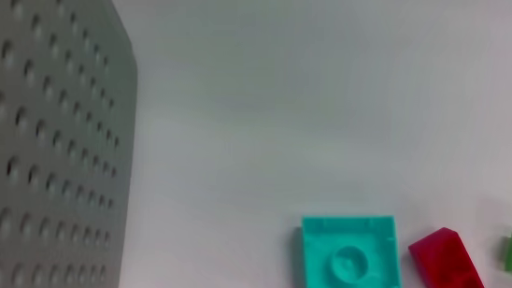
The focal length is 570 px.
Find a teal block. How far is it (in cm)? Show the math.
Position in the image: (352, 264)
Opposite edges: (304, 264), (398, 264)
Apparent size = 398 - 304 = 94 px
Actual size ≈ 3.1 cm
Depth = focal length × actual size / apparent size = 570 × 3.1 / 94 = 18.8 cm
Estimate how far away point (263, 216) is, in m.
0.211
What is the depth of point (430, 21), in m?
0.224
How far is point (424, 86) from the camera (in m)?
0.218
